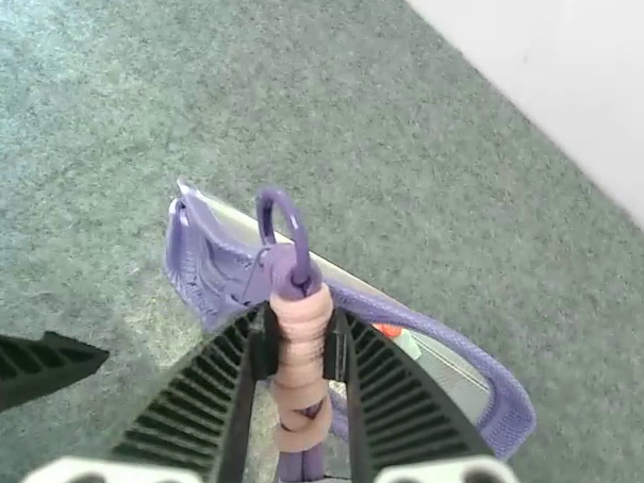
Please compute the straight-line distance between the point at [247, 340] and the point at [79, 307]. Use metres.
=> About 0.252 metres, straight-line.
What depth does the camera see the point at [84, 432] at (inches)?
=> Somewhere near 11.7 inches.
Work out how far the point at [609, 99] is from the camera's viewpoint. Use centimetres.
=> It's roughly 38.6 centimetres from the lens.
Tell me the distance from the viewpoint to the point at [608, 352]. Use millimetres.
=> 381 millimetres from the camera.
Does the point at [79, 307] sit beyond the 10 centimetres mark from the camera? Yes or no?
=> yes
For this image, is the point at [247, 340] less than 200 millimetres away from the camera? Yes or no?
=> yes
